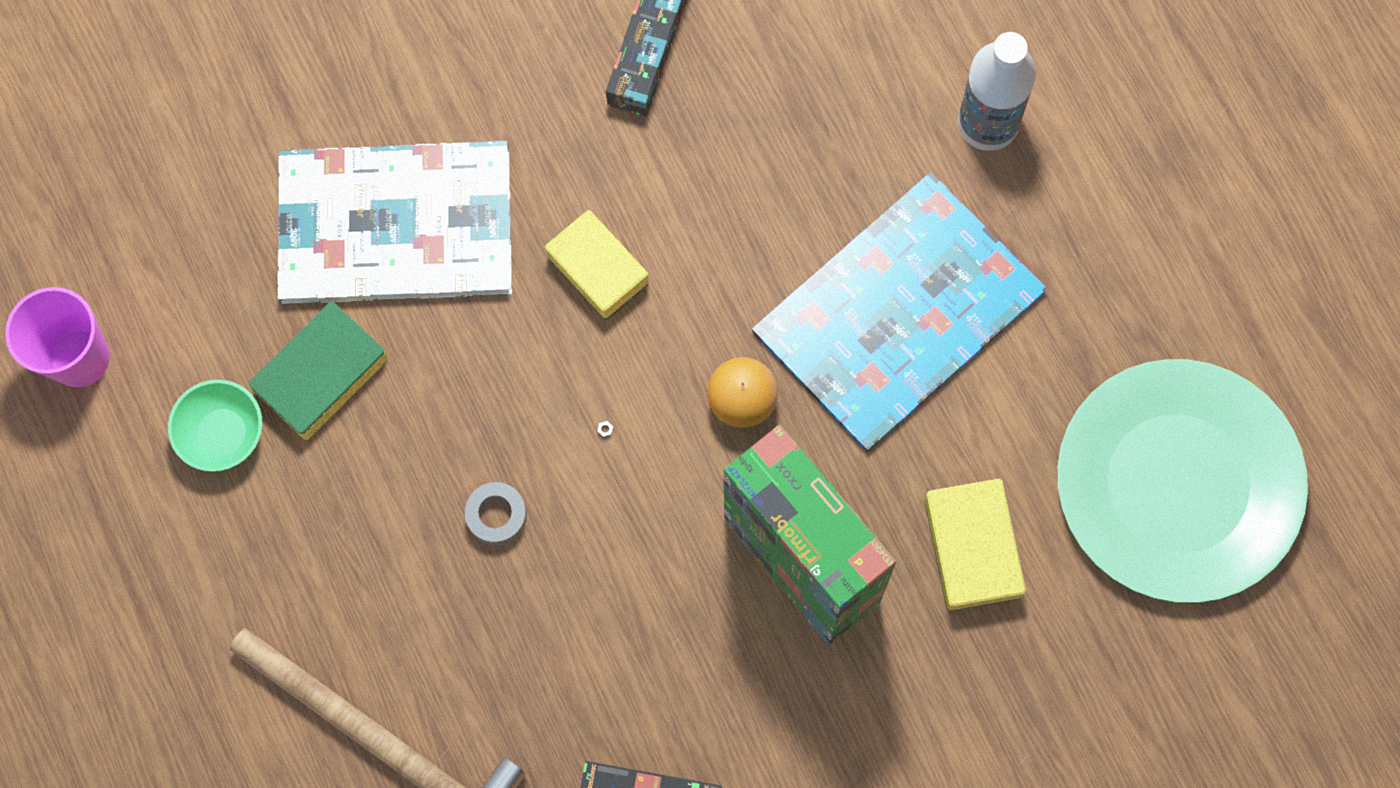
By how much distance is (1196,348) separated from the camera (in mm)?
2171

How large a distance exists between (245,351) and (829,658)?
0.642 m

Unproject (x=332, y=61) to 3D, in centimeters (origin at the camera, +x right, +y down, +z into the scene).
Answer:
(-37.2, -33.7, 226.1)

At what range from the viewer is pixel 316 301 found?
219.5 centimetres

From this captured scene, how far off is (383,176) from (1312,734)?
1.039 m

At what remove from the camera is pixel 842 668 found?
2096 millimetres

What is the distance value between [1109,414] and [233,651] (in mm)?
860

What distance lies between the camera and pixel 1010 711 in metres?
2.084

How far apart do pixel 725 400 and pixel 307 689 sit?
18.63 inches

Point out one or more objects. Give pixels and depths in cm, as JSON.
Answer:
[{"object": "bottle", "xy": [997, 93], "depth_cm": 209.6}, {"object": "cup", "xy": [58, 337], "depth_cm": 218.0}]

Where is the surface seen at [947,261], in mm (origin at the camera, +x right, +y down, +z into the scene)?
(242, -130, 2186)

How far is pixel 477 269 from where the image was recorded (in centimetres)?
218.3

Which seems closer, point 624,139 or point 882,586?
point 882,586

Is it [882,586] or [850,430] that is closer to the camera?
[882,586]

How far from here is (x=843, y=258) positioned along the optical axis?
7.178 feet

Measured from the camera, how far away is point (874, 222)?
2198 millimetres

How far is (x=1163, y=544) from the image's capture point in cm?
211.8
